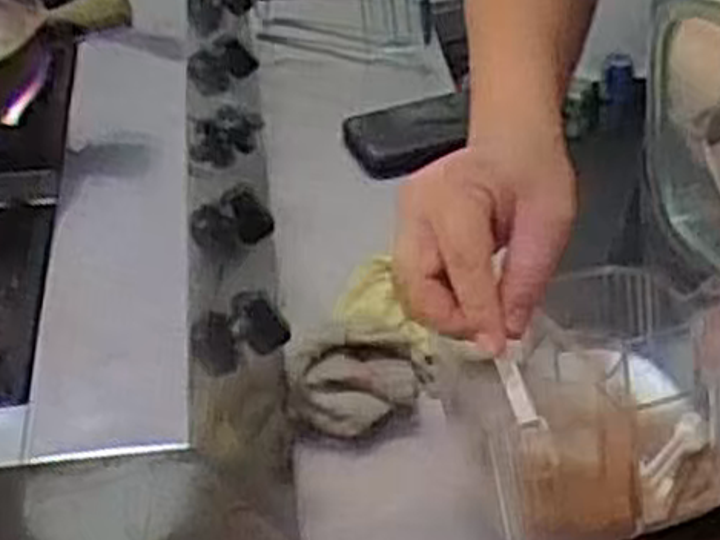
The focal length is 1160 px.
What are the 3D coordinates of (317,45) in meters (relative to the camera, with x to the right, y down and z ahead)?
(-0.041, -0.214, 1.103)

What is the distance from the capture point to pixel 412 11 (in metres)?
1.042

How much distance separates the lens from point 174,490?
1.971 feet

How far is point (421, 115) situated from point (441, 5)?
0.624m

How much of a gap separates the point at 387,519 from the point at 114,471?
7.63 inches

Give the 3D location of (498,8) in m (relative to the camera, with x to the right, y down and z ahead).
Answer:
(0.093, -0.177, 0.792)

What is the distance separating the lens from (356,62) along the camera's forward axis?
1.098 meters

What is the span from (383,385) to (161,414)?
7.19 inches

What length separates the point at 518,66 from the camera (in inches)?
35.10

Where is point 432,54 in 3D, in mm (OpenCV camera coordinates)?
(70, -209, 1135)

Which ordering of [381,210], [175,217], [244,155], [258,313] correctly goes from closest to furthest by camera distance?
[258,313] → [175,217] → [244,155] → [381,210]

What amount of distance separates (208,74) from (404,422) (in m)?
0.330

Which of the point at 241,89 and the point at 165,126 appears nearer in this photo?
the point at 165,126

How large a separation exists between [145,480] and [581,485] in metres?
0.220

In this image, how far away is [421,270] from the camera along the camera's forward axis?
578 millimetres

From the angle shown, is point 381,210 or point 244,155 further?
point 381,210

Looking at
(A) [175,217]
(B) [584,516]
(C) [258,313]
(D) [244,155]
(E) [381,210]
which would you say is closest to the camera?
(B) [584,516]

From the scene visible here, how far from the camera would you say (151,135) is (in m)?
0.806

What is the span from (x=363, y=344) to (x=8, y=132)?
27.9 centimetres

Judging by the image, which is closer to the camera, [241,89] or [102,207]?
[102,207]

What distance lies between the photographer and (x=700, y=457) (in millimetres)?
593

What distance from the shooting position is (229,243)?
0.770m

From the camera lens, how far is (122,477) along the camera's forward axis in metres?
0.589
